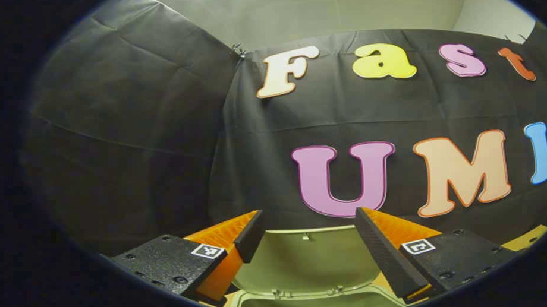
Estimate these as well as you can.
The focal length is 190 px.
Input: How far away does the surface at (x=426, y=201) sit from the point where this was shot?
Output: 14.7in.
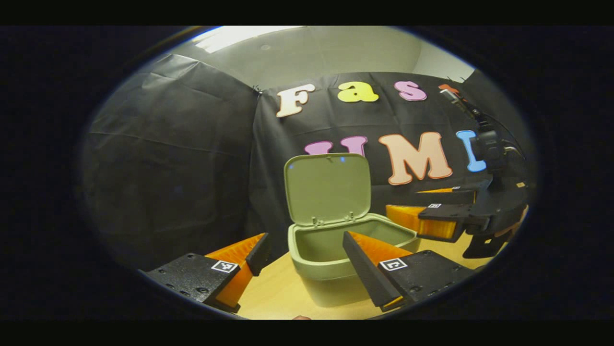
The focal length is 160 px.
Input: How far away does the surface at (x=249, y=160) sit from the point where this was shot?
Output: 32.1in.
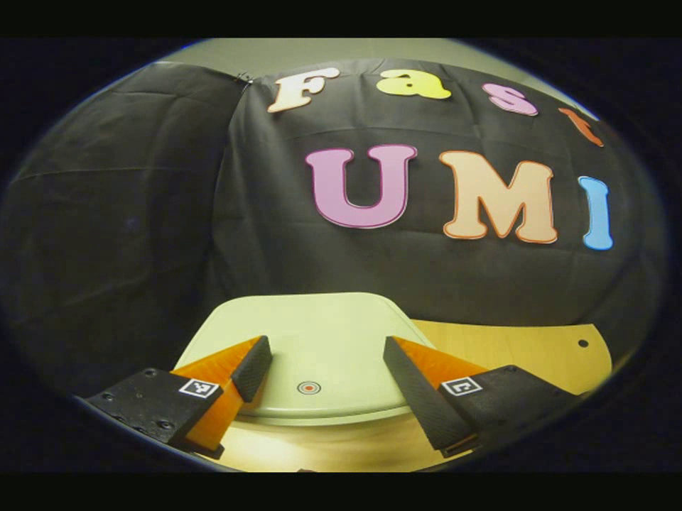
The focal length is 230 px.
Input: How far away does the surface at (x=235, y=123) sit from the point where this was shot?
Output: 24.7in.
